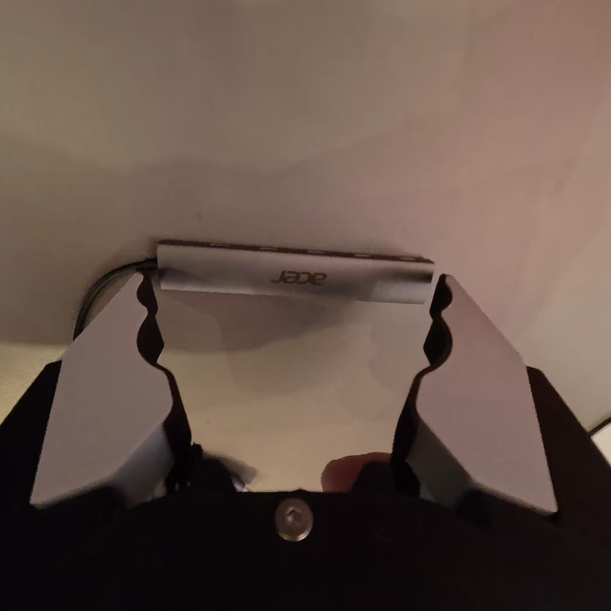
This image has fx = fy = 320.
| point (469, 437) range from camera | 2.7 inches |
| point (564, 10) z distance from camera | 4.8 inches |
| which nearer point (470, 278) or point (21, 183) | point (21, 183) |
